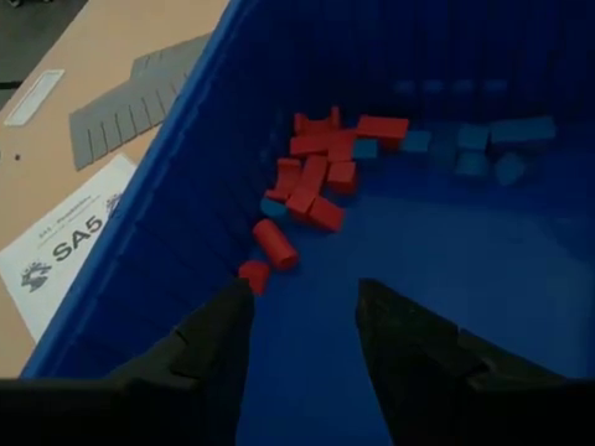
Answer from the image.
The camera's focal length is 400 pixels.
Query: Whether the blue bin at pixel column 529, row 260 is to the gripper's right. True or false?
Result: true
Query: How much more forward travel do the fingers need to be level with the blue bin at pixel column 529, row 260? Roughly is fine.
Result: ~261 mm
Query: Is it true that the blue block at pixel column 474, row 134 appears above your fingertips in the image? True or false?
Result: true
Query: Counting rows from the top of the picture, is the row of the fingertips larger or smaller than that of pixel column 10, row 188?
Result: larger
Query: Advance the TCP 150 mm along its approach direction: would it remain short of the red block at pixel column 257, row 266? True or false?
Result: true
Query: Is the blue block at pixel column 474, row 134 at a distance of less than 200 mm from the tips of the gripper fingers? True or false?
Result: false
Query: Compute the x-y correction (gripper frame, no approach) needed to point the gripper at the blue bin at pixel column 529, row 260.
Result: right 243 mm and down 110 mm
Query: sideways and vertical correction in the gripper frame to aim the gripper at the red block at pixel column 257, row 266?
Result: left 29 mm and down 152 mm
